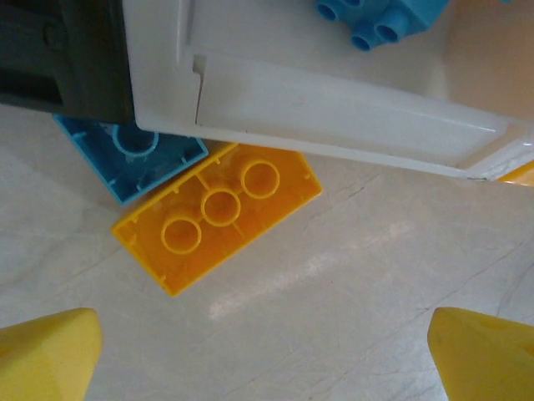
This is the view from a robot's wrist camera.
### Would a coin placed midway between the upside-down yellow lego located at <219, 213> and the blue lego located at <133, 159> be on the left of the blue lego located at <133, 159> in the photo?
no

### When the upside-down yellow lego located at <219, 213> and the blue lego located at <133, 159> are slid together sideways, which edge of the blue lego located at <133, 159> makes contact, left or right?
right

